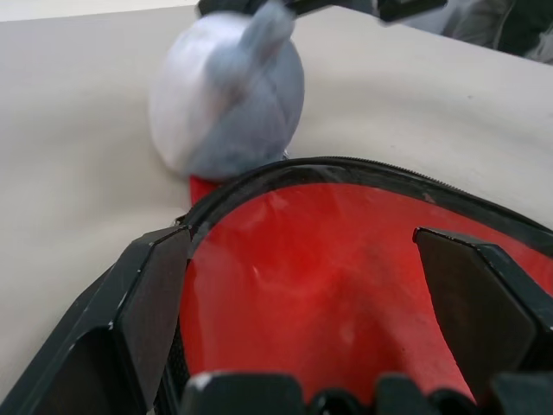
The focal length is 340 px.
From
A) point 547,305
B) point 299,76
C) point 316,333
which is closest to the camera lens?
point 547,305

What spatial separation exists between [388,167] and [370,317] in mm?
98

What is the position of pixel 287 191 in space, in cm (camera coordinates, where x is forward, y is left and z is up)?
(16.1, -0.5, 0.8)

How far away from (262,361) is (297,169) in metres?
0.093

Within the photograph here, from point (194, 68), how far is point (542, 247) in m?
0.182

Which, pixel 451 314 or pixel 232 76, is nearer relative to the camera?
pixel 451 314

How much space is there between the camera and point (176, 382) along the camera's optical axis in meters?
0.092

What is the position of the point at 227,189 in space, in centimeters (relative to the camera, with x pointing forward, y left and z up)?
(15.1, 2.1, 0.9)

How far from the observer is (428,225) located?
0.165m

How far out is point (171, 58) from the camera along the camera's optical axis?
0.160 meters

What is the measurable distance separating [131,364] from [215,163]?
0.119 m

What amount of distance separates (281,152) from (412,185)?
0.072 m

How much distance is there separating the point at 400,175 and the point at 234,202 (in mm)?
95

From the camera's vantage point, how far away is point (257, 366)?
108 millimetres

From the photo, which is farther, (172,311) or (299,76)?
(299,76)

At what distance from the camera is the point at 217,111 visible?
0.502 ft

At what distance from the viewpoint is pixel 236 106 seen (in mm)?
153

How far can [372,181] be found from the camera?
0.185 metres

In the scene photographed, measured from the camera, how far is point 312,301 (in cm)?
12.4

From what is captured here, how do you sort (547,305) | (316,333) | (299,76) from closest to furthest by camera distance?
(547,305) < (316,333) < (299,76)

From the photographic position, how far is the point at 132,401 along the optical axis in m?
0.065

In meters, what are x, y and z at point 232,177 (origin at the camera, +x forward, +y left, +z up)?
(0.174, 0.022, 0.016)

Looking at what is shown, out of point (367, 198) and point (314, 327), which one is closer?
point (314, 327)
